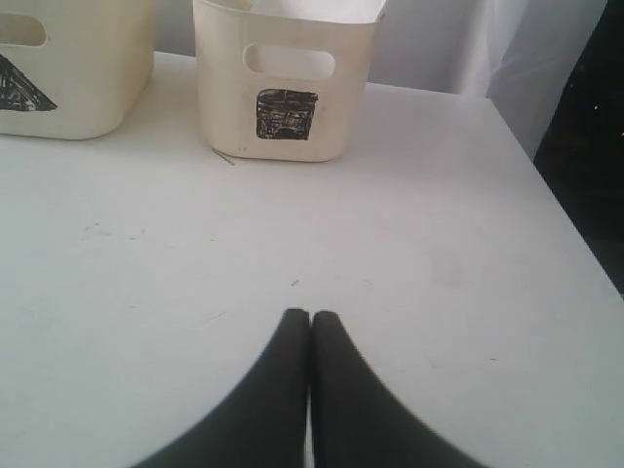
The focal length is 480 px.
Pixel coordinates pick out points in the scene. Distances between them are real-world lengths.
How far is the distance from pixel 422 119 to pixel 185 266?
0.409 metres

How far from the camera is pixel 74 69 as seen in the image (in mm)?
439

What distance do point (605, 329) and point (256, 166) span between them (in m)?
0.341

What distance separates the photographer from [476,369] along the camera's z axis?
31.5cm

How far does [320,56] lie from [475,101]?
1.106ft

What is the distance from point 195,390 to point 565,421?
0.742ft

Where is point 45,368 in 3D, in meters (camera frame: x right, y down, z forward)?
(-0.158, 0.093, 0.290)

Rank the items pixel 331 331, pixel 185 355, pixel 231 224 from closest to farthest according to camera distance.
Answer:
pixel 331 331
pixel 185 355
pixel 231 224

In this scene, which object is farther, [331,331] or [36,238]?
[36,238]

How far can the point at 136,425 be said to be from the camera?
267 millimetres

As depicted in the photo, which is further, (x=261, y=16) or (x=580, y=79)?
(x=580, y=79)

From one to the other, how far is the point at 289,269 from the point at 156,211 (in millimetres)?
135

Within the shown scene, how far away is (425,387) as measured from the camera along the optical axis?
30.5 centimetres

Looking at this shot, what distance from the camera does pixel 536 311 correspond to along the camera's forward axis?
374 millimetres

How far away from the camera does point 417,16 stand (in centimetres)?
72.2

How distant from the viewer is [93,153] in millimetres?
490

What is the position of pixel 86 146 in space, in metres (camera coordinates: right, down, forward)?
(-0.231, -0.067, 0.499)

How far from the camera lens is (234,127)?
48.1 cm

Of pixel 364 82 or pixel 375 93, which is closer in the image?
pixel 364 82

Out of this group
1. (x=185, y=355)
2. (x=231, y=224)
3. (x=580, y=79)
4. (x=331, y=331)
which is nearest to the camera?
(x=331, y=331)

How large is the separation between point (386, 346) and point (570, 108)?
0.544 meters

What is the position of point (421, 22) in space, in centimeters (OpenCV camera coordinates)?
(16.7, -28.4, 72.8)

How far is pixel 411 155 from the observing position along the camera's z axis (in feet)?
1.841
